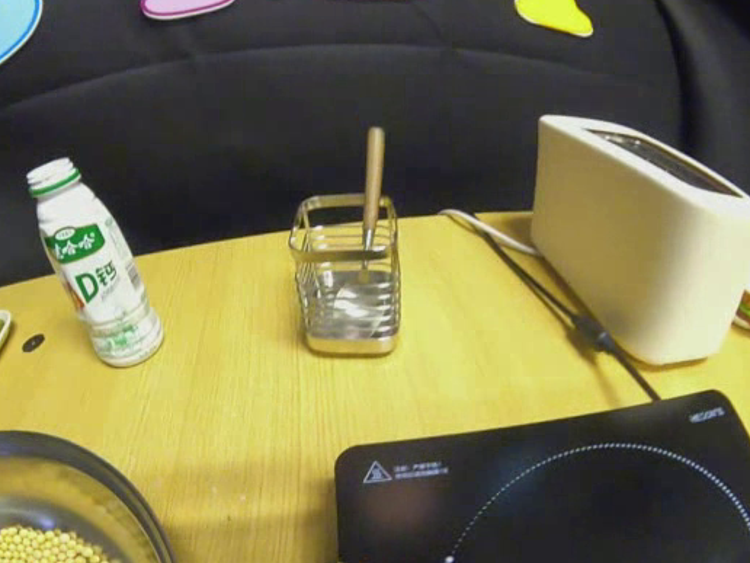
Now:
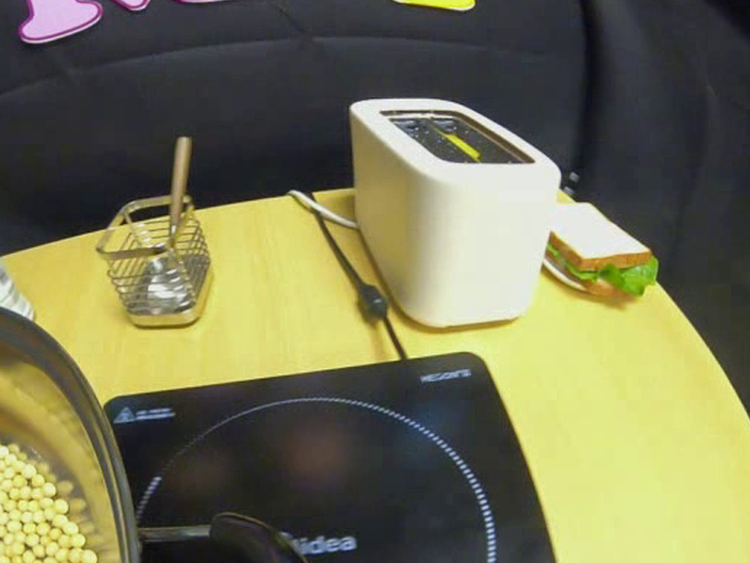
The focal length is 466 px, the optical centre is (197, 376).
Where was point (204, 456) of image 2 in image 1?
[497, 521]
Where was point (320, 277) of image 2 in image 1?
[517, 305]
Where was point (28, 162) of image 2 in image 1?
[139, 155]
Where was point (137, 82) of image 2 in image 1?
[272, 75]
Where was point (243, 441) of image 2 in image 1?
[543, 506]
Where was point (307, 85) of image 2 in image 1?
[449, 96]
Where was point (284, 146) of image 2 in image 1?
[421, 161]
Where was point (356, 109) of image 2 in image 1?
[553, 124]
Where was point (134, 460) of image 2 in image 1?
[407, 539]
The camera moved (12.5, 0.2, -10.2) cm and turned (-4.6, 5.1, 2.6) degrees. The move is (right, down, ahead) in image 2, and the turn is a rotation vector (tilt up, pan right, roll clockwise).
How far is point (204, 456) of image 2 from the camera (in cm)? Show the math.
In image 1: (497, 521)
Lens distortion: too large to triangulate
Depth ≈ 29.2 cm
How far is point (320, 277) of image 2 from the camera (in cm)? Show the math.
In image 1: (517, 305)
Lens distortion: too large to triangulate
Depth ≈ 45.5 cm
